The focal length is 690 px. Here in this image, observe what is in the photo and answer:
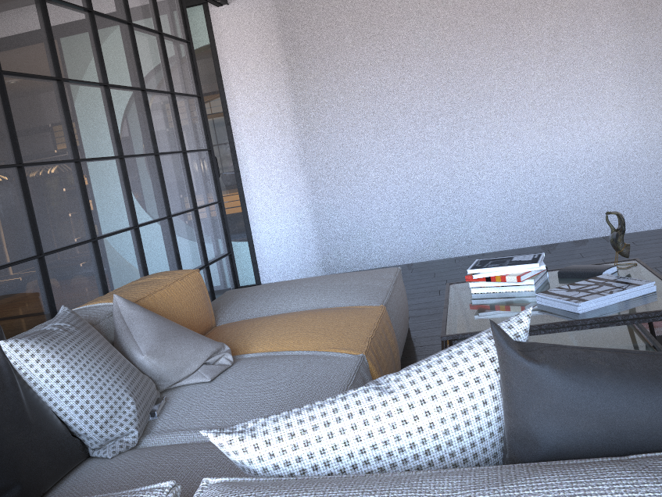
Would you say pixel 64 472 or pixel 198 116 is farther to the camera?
pixel 198 116

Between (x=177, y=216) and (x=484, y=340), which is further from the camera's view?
(x=177, y=216)

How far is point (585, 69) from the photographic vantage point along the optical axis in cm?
529

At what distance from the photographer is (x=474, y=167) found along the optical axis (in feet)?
18.3

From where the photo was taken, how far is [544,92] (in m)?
5.38

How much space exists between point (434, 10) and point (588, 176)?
1790 millimetres

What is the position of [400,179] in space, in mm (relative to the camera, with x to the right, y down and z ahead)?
(574, -571, 5701)

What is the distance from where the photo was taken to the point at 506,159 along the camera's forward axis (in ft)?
18.1

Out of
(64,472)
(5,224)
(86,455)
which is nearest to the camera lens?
(64,472)

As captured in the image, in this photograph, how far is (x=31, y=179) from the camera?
2.87 meters

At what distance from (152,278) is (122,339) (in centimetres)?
80

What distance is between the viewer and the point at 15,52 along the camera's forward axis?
9.45 feet

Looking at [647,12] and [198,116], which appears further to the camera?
[647,12]

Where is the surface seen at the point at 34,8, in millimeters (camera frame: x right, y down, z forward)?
(-1310, -1060, 3059)

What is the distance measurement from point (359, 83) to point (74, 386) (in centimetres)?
437

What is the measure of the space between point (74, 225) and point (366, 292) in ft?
4.45

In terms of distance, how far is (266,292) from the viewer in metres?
3.42

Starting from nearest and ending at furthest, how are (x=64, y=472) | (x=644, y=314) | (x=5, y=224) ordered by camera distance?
1. (x=64, y=472)
2. (x=644, y=314)
3. (x=5, y=224)

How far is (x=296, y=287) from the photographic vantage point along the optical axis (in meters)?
3.39

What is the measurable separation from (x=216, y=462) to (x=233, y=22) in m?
4.85

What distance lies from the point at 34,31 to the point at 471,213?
143 inches

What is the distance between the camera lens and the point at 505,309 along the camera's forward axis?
2331 mm

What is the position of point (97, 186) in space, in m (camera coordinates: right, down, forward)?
(-1.13, -0.30, 3.37)
